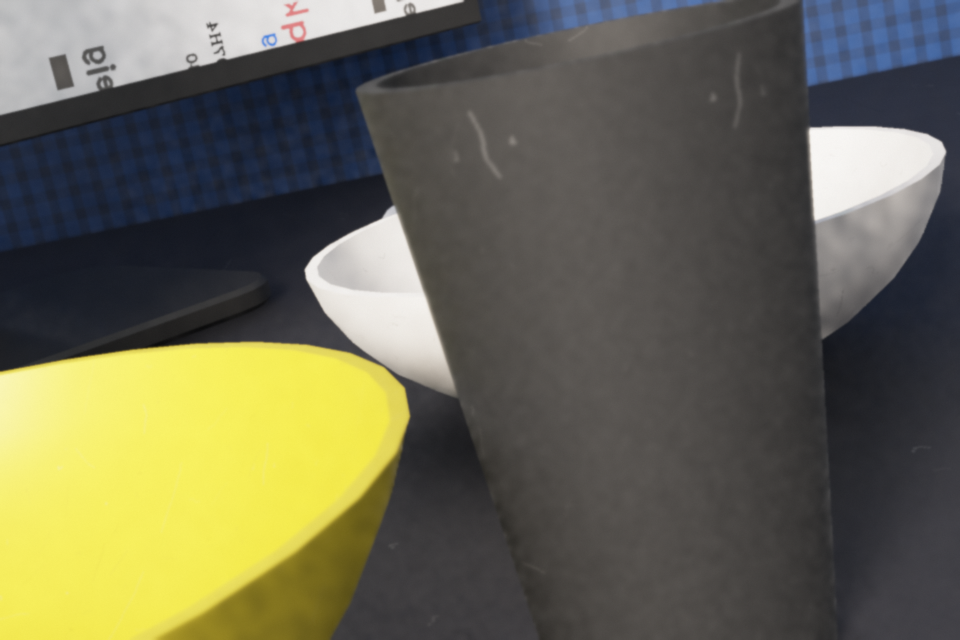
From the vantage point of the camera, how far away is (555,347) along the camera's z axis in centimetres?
21.2

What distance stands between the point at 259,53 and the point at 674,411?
19.44 inches

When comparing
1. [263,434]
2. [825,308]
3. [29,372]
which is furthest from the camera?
[825,308]

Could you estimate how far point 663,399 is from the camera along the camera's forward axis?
0.696 ft

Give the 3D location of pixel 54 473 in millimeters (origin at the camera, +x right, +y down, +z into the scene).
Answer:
(-85, 31, 311)

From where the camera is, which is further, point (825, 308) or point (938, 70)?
point (938, 70)

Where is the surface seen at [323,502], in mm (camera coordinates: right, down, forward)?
(-27, 31, 263)

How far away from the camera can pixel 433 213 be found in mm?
215

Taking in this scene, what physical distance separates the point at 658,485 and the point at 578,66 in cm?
6.0

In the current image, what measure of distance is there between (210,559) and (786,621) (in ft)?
0.361

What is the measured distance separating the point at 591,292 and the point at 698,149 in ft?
0.077

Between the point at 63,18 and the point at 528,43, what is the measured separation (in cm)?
40.4

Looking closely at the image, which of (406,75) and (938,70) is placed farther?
(938,70)

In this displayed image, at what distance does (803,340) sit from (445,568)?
10.9cm

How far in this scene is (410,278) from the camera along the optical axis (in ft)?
1.467

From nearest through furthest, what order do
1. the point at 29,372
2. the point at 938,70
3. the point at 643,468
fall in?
the point at 643,468, the point at 29,372, the point at 938,70

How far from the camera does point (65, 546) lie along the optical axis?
0.303 m

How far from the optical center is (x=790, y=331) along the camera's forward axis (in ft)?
0.718

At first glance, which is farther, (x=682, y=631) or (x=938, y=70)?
(x=938, y=70)

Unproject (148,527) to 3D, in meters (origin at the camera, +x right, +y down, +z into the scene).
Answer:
(-0.064, 0.040, 0.298)

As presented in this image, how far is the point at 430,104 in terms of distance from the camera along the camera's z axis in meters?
0.206

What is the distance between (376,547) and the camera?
0.325 meters

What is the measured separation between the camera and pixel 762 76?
207 mm
